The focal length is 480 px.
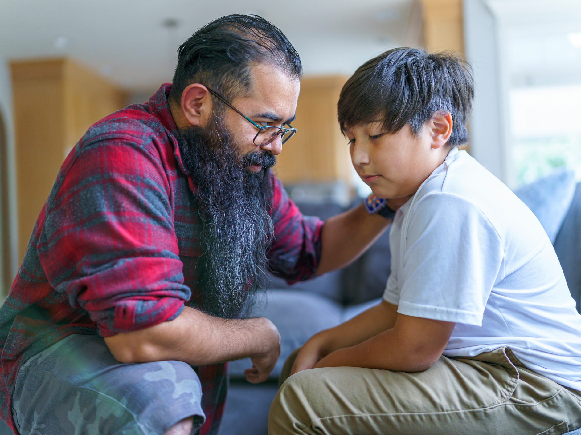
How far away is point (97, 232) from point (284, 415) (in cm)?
47

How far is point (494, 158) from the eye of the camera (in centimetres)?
449

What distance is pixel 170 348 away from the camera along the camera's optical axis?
856 mm

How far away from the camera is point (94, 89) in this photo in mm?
6817

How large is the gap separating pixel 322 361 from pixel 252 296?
0.26 meters

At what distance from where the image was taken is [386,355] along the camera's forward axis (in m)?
0.89

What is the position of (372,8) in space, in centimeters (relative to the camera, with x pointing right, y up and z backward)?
(84, 216, -496)

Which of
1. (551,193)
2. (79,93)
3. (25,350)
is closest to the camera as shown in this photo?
(25,350)

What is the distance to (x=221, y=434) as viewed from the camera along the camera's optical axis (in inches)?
60.3

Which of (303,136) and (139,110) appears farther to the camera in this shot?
(303,136)

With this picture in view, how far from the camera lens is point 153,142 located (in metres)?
0.96

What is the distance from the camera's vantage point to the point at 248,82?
106 cm

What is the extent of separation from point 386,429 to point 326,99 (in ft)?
22.8

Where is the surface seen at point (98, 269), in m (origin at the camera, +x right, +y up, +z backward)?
(-0.32, -0.09, -0.79)

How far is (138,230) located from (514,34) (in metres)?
5.02

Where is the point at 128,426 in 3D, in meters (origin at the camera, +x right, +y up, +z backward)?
(-0.26, -0.34, -0.77)

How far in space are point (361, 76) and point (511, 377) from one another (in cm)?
68

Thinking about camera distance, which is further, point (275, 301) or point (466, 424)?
point (275, 301)

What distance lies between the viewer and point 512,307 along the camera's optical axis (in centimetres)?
91

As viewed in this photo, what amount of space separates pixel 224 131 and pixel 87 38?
5.11 m

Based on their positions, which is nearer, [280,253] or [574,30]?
[280,253]

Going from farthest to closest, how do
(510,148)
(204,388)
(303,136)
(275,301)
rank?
1. (303,136)
2. (510,148)
3. (275,301)
4. (204,388)

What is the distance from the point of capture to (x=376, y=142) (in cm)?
102
